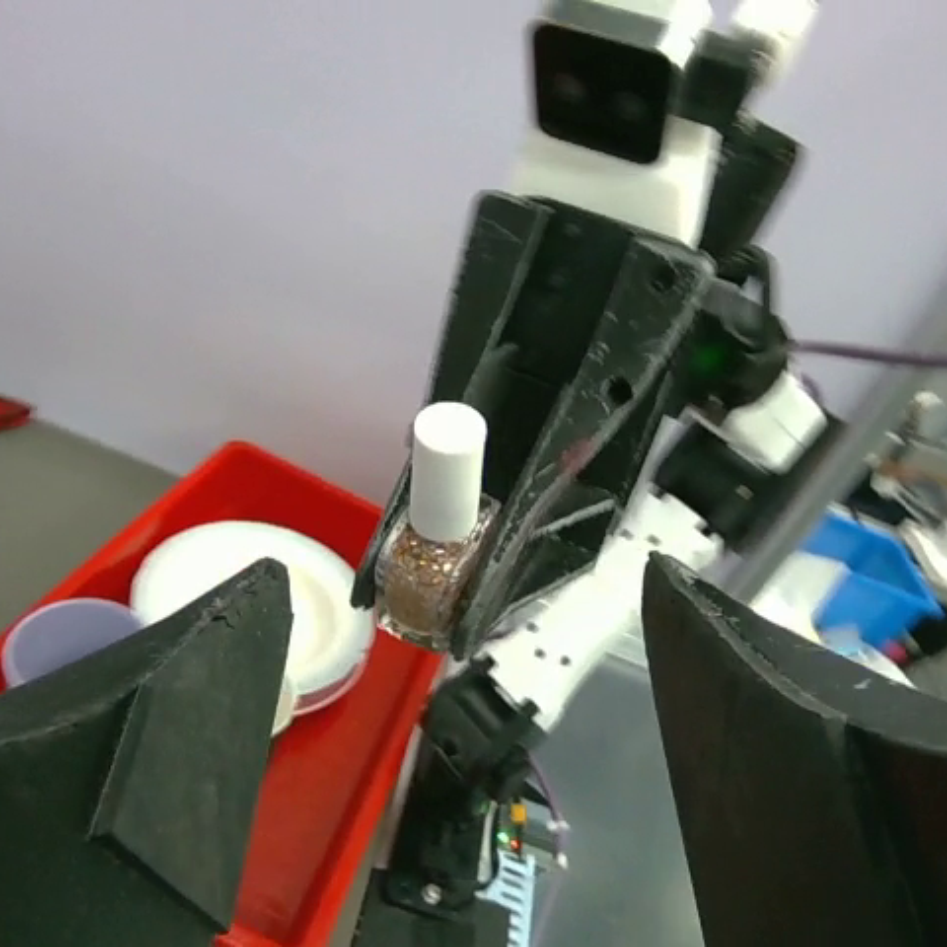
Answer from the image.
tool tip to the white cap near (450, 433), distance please 32 millimeters
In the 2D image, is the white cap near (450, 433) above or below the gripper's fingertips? above
